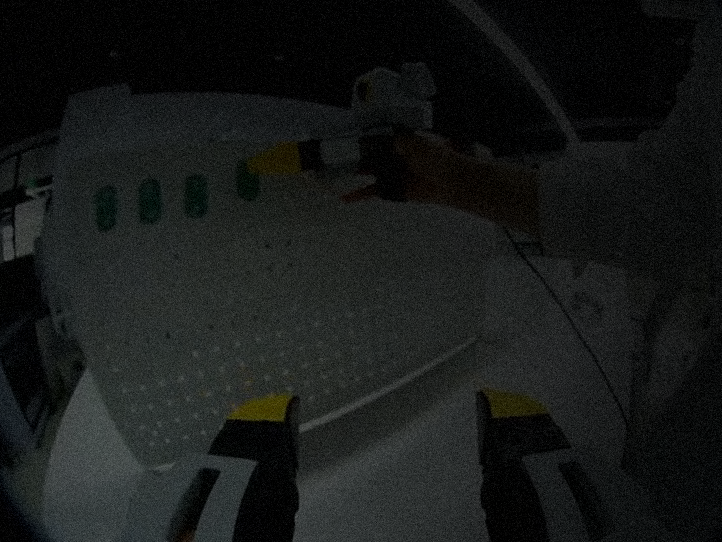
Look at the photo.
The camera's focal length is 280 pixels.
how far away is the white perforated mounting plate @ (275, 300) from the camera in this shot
around 30.2 cm
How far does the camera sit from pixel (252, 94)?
around 225.8 cm
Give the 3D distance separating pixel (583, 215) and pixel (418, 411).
around 33.6 cm
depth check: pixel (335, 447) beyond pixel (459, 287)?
no
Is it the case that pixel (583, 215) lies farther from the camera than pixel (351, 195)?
no
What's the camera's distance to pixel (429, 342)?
around 47.5 cm
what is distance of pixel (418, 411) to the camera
around 36.2 cm
